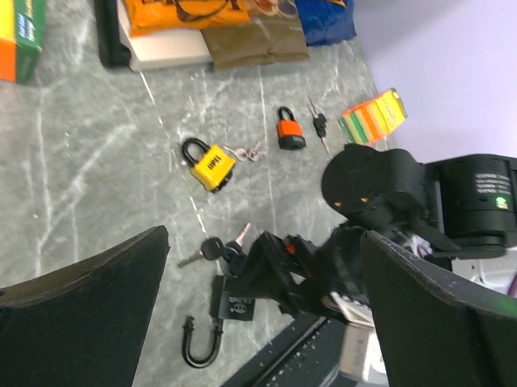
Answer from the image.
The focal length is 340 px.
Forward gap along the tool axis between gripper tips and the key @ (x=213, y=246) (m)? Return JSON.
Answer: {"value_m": 0.133}
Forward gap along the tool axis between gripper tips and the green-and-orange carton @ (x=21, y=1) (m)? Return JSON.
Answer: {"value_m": 0.206}
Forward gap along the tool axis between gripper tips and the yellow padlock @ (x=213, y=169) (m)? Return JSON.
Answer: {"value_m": 0.204}
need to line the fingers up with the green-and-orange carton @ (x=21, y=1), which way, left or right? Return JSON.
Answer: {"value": "left"}
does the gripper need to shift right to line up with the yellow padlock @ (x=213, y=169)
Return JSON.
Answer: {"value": false}
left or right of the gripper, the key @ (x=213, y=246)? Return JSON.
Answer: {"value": "left"}
